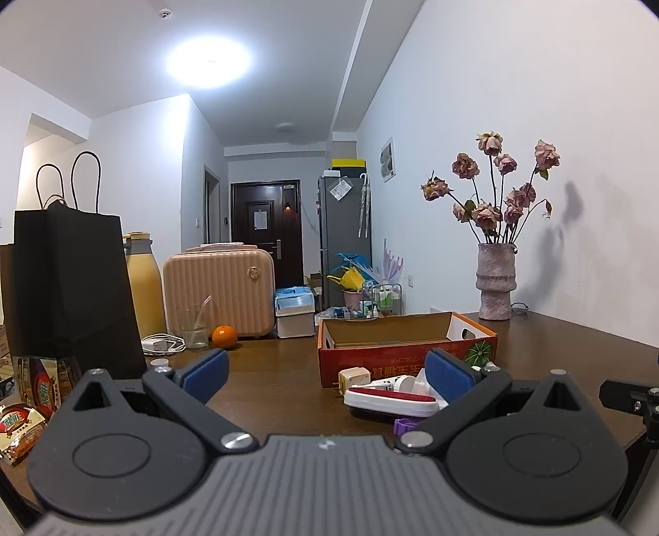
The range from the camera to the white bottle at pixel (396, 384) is 0.43 meters.
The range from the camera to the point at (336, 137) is 3.88 meters.
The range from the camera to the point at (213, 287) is 0.76 meters.
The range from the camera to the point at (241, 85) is 2.68 meters.
